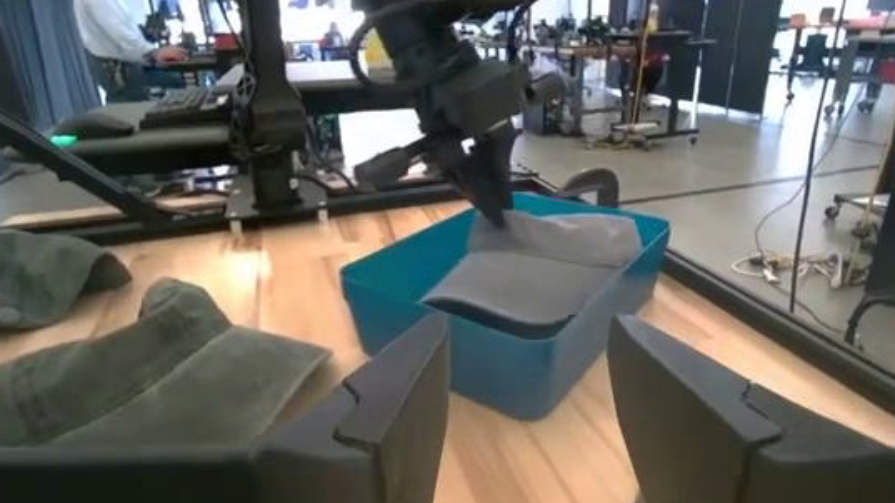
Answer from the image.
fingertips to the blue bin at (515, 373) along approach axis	19.2 cm.
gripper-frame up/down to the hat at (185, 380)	14.0 cm down.
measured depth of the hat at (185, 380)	33.3 cm.
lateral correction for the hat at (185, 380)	19.5 cm to the left.
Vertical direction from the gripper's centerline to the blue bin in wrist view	Down.
